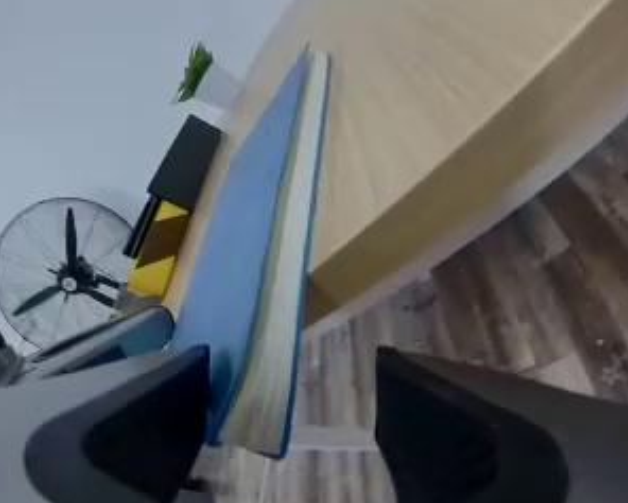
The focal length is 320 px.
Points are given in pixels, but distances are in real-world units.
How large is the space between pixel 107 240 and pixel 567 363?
168.2cm

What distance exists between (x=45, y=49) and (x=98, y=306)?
1131 mm

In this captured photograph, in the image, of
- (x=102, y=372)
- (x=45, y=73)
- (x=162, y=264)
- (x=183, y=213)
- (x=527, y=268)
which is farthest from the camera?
(x=45, y=73)

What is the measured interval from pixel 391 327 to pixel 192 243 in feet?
2.707

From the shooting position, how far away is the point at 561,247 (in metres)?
0.669

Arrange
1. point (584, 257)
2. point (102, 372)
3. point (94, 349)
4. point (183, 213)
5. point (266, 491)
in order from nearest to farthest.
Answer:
point (102, 372) < point (94, 349) < point (183, 213) < point (584, 257) < point (266, 491)

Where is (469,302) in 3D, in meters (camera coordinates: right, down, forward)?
(0.421, 0.146, 0.840)

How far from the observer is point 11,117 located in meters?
0.972

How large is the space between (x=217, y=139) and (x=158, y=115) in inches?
25.48

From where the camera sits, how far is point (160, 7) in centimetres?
74.0

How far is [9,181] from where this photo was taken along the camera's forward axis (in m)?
1.239

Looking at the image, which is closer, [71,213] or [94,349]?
[94,349]

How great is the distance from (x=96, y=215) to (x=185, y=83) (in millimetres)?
935

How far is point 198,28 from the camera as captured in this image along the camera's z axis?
31.82 inches

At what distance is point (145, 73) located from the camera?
2.970 ft

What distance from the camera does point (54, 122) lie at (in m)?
1.014

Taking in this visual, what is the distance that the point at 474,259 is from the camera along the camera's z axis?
87.4 centimetres

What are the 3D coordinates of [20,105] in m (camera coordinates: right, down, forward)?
(-1.224, -0.558, 0.934)

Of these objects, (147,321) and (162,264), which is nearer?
(147,321)

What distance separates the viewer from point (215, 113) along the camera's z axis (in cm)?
105.0

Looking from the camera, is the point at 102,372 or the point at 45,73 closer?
the point at 102,372

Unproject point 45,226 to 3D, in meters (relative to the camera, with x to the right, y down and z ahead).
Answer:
(-1.186, -0.069, 1.161)

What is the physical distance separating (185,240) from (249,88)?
34.9cm
